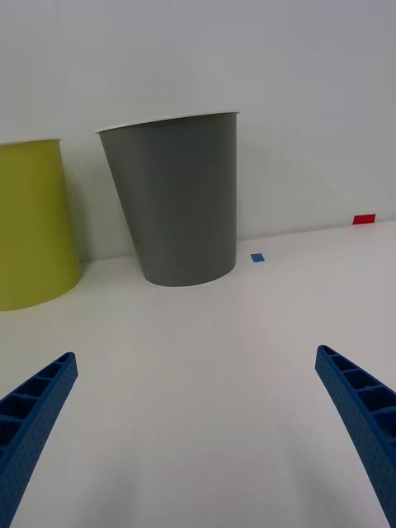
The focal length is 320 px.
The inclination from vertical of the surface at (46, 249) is 6 degrees.
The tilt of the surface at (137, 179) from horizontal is 81 degrees.
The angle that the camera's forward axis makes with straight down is 69 degrees.
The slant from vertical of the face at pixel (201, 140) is 8 degrees.
